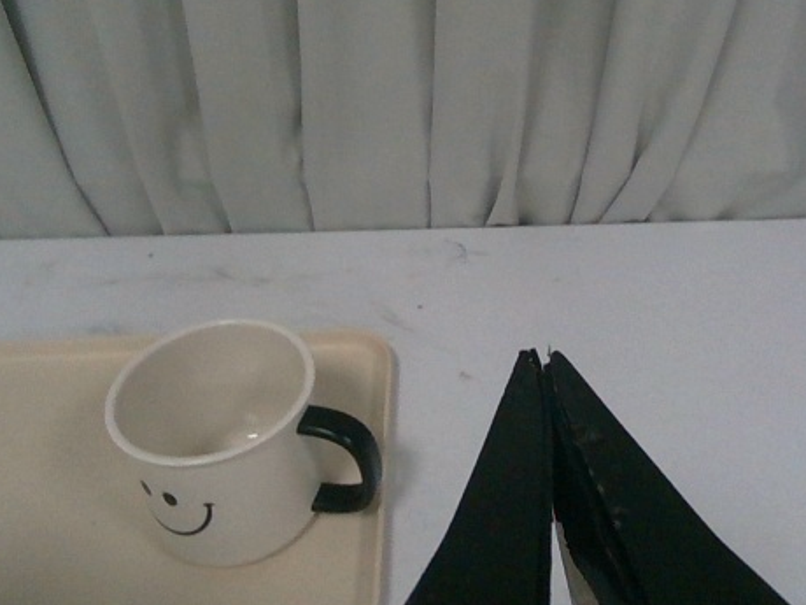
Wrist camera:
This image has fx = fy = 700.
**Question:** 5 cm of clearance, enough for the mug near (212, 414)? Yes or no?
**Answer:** No

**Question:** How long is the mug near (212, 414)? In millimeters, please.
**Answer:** close to 117 mm

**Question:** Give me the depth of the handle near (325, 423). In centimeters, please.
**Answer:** Somewhere near 31.8 cm.

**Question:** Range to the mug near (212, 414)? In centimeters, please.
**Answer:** Roughly 38.3 cm.

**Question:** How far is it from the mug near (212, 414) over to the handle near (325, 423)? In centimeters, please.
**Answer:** The distance is about 10.0 cm.

